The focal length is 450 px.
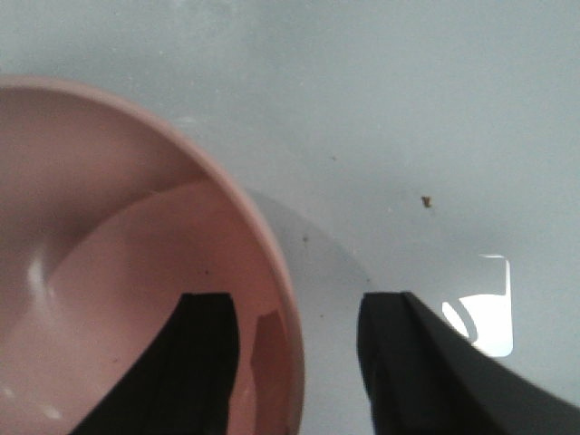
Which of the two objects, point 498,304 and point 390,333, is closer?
point 390,333

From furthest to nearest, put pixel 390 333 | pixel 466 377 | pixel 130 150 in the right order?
pixel 130 150
pixel 390 333
pixel 466 377

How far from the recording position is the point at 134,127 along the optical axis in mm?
128

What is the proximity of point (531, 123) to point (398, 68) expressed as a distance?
0.152ft

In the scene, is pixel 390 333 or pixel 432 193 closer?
pixel 390 333

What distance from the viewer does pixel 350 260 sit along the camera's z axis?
0.159 metres

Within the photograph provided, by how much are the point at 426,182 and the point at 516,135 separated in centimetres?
3.1

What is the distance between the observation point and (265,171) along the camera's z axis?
0.526 ft

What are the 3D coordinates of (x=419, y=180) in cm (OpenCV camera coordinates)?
(4.5, -0.9, 15.3)

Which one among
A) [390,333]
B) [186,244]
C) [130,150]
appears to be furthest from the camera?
[186,244]

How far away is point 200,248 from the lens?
154mm

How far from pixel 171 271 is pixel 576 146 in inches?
5.49

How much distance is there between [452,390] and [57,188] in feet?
0.404

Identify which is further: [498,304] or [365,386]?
[498,304]

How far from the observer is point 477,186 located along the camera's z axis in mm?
150

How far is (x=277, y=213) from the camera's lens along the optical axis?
0.161 meters

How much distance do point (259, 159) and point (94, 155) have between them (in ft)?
0.179

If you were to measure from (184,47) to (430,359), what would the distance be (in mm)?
130

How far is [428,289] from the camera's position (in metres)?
0.156

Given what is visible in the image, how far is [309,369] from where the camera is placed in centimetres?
16.6

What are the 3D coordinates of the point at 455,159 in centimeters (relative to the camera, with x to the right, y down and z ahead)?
(5.6, -1.6, 15.0)

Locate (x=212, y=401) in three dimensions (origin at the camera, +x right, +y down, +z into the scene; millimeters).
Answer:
(-13, 34, 80)

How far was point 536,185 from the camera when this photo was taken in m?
0.147
